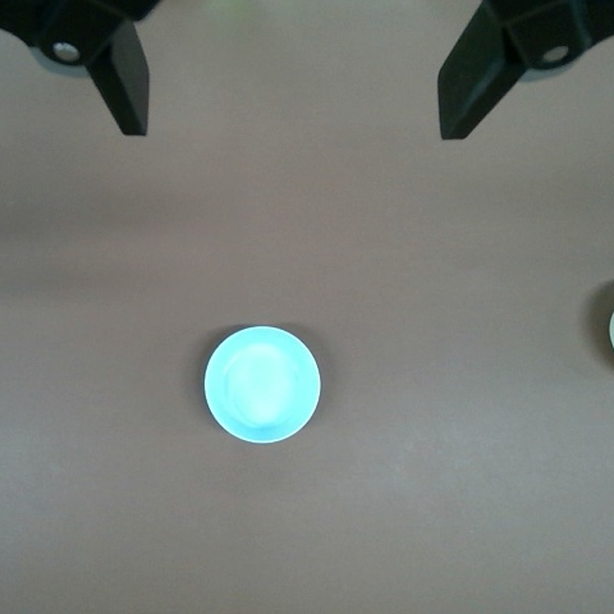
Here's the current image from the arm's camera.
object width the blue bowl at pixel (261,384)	12.4 cm
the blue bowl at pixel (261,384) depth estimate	55.2 cm
